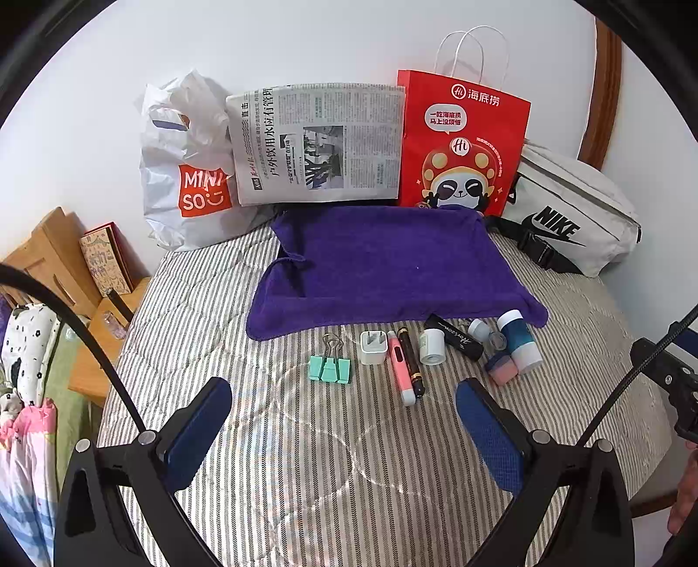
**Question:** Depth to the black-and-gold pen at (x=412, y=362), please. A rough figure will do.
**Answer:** roughly 26 cm

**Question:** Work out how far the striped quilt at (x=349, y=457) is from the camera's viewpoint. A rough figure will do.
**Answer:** roughly 22 cm

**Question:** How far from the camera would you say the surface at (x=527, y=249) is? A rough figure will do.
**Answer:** roughly 41 cm

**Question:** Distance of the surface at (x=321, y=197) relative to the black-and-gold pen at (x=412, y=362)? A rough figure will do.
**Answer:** roughly 29 cm

